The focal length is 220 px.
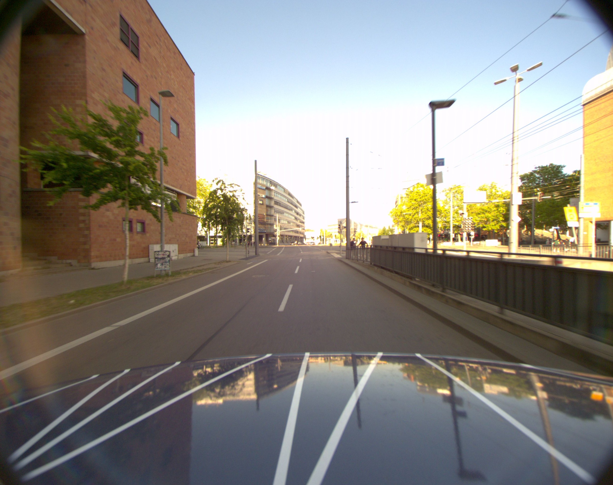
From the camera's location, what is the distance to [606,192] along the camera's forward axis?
86.0 ft

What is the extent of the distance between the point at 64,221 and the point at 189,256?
10854 millimetres

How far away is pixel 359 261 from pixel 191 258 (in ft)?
58.2

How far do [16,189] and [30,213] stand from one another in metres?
3.53

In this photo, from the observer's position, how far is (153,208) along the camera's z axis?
917 cm

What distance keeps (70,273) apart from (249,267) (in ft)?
29.3

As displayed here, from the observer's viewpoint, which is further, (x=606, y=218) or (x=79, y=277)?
(x=606, y=218)

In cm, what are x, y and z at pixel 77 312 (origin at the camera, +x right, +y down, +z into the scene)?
(-598, 175, 559)

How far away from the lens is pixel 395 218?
256 ft

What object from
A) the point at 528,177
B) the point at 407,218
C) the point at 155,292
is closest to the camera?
the point at 155,292

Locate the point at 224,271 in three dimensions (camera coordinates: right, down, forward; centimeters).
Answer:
(-523, 165, 1346)

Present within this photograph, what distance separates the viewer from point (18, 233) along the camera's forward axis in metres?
9.60

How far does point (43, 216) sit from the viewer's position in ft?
39.0

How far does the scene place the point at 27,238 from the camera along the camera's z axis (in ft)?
39.1

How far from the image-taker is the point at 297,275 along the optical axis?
10579 millimetres

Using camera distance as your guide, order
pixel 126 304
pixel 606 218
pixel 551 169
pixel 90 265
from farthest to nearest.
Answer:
1. pixel 551 169
2. pixel 606 218
3. pixel 90 265
4. pixel 126 304

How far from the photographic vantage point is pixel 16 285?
27.7 ft

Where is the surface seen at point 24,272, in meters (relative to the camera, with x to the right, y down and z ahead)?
(-13.17, 1.29, 10.03)

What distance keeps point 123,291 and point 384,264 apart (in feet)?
31.6

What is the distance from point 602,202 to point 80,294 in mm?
48500

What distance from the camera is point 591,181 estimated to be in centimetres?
2765

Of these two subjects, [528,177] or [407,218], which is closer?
[528,177]

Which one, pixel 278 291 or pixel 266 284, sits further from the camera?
pixel 266 284
